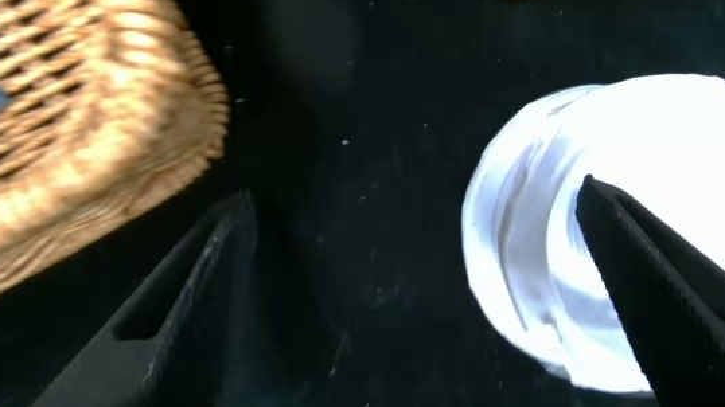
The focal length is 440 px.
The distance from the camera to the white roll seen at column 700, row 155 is 0.119 m.
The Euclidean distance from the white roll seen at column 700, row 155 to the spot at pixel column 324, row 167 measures 0.109 m.
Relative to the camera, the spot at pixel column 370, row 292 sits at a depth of 0.139 m.
